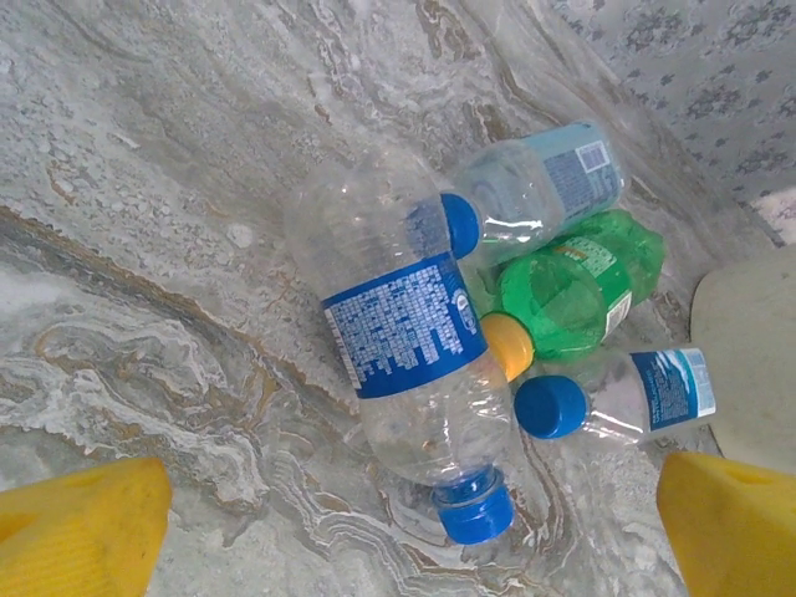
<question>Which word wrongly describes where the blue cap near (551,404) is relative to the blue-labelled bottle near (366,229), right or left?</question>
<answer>Left</answer>
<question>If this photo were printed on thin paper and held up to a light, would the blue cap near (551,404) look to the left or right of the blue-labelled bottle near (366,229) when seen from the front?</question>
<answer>Right</answer>
